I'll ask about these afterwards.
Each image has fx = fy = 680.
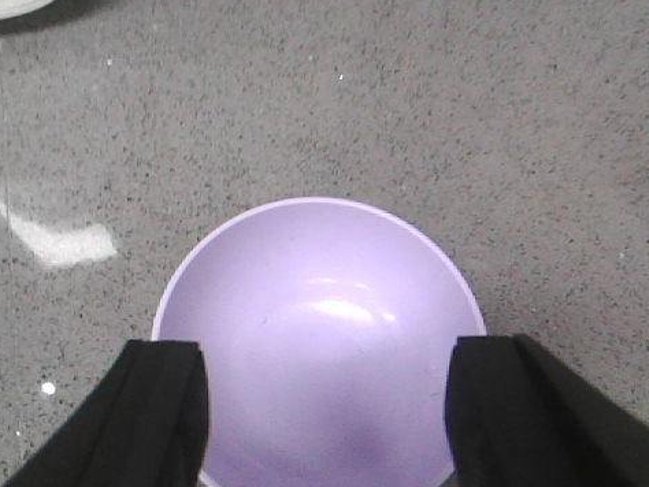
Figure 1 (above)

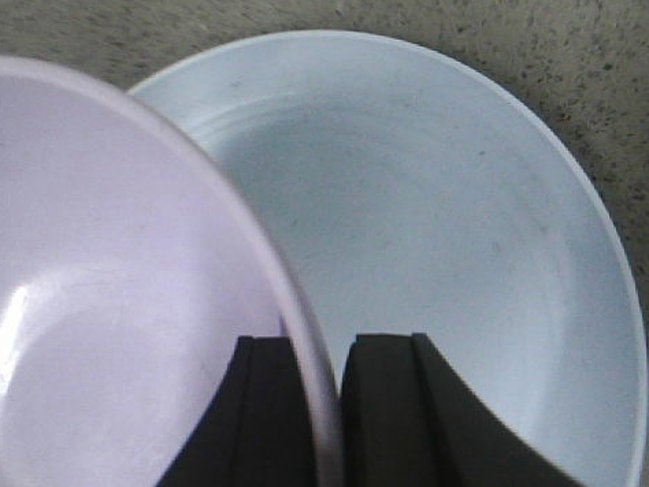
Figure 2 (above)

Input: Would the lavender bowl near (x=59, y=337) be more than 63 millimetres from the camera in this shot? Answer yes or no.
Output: Yes.
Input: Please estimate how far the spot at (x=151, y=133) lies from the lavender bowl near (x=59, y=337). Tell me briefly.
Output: Straight line: 65 millimetres.
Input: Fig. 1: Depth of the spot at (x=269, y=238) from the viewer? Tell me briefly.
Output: Its depth is about 304 millimetres.
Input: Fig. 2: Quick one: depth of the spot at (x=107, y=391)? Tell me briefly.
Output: 152 millimetres from the camera.
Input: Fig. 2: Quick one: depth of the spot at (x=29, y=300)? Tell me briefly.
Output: That's 155 millimetres.
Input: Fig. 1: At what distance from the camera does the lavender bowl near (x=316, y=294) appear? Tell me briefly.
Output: That's 323 millimetres.
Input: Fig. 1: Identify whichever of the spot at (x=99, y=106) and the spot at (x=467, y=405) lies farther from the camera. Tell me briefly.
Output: My answer is the spot at (x=99, y=106).
